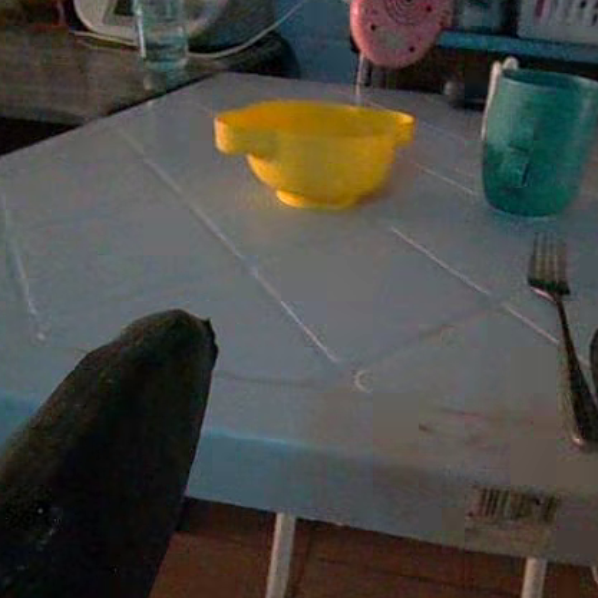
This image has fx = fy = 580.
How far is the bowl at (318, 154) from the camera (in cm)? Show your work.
Physical span ≈ 11.1 cm
Edge pixels: (218, 149), (394, 158)
Apparent span = sqrt((394 - 218)^2 + (158 - 149)^2) = 176 px
Depth = focal length * physical span / apparent span = 580 * 11.1 / 176 = 36.6 cm
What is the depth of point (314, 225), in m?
0.360
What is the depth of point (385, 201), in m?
0.408
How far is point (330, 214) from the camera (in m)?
0.379
